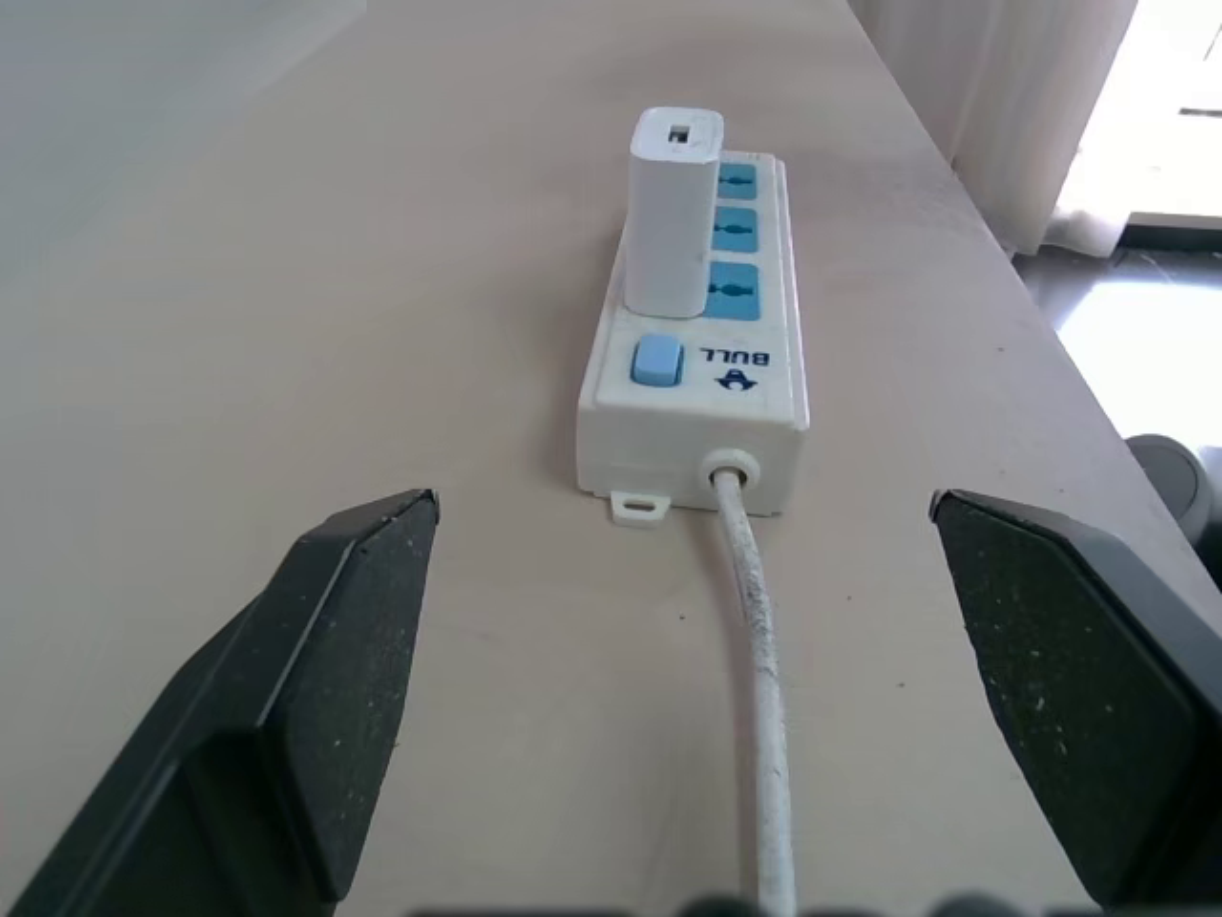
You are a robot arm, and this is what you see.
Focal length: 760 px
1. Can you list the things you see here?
I see a power strip with a cord, a white charger, a table, two dark gripper fingers and a pale curtain.
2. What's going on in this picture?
A white power strip with an adapter plugged into it sits on a pale tabletop between two dark gripper fingers, with a curtain and bright light off to the right.
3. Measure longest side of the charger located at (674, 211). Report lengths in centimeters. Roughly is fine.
about 5 centimeters
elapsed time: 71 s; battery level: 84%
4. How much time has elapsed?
71 seconds
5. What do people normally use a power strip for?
It's used to plug several electrical devices into one wall outlet.
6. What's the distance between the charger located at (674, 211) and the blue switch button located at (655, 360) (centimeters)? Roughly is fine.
about 4 centimeters
